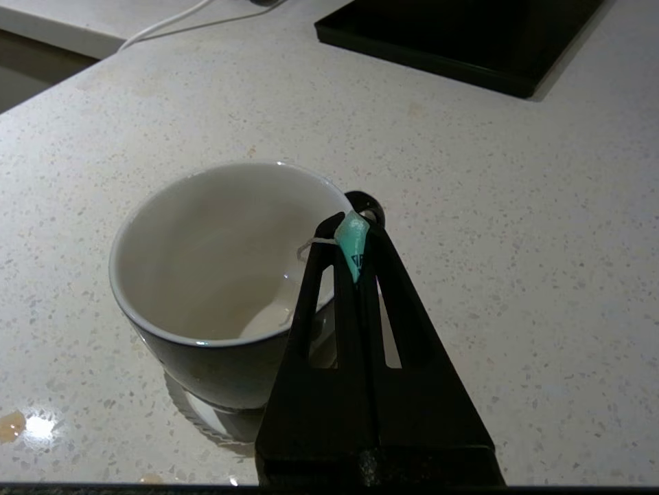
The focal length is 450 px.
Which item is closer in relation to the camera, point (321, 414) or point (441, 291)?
point (321, 414)

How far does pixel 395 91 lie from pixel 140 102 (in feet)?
0.792

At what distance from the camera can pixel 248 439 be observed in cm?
21.2

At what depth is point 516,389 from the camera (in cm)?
23.0

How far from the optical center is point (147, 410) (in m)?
0.221

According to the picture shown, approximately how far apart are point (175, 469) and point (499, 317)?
0.188 meters

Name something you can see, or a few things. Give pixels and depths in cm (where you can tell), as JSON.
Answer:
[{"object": "thin white string", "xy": [307, 245]}, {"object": "small tag", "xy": [352, 237], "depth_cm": 10.6}]

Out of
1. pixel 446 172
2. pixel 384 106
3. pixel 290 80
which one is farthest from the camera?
pixel 290 80

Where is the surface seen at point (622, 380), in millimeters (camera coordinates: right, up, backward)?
(150, -68, -232)

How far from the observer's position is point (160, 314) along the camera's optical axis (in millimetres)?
176

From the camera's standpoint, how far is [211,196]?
0.193 metres

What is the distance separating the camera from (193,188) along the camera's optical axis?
0.620 feet

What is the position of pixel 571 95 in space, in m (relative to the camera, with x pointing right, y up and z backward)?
(0.219, 0.137, -0.415)

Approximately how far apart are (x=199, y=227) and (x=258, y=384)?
2.91 inches

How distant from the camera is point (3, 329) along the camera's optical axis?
0.828 ft

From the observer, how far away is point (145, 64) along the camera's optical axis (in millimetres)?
475

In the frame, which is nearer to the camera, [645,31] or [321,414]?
[321,414]

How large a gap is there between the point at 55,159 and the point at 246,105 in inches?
6.63
